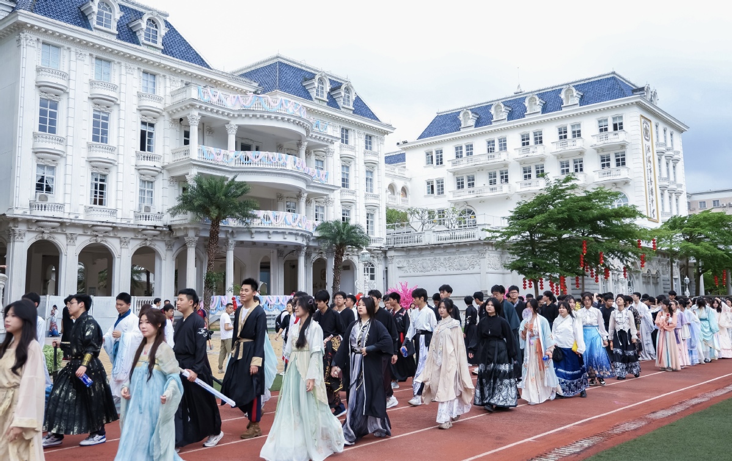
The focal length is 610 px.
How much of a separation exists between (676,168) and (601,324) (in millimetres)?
42202

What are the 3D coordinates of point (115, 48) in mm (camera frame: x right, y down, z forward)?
(-11318, -8236, 27562)

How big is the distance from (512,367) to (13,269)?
21919 millimetres

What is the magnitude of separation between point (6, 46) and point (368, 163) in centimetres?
2106

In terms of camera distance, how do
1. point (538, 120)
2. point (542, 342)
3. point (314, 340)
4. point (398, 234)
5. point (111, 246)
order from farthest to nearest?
point (538, 120) → point (398, 234) → point (111, 246) → point (542, 342) → point (314, 340)

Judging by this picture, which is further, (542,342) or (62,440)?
(542,342)

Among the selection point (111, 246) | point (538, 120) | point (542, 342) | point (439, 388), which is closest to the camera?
point (439, 388)

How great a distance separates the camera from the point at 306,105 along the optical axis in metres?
35.3

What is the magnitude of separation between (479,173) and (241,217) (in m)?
27.0

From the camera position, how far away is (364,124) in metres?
39.2

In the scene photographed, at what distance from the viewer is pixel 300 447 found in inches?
267

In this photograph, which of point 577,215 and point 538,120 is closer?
point 577,215

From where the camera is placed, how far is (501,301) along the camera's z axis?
37.8 feet

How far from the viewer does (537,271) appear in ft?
93.8

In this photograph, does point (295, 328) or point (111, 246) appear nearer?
point (295, 328)

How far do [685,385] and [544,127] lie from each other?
36382 millimetres

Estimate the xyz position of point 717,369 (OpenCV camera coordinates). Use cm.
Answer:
(911, 361, 1579)

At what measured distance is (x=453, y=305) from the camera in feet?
31.5

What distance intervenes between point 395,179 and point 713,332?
35196 millimetres

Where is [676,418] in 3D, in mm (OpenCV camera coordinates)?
(4697, 2845, 9211)

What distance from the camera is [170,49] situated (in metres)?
30.7

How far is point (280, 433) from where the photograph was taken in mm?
6781

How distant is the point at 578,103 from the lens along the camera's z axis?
4544 centimetres
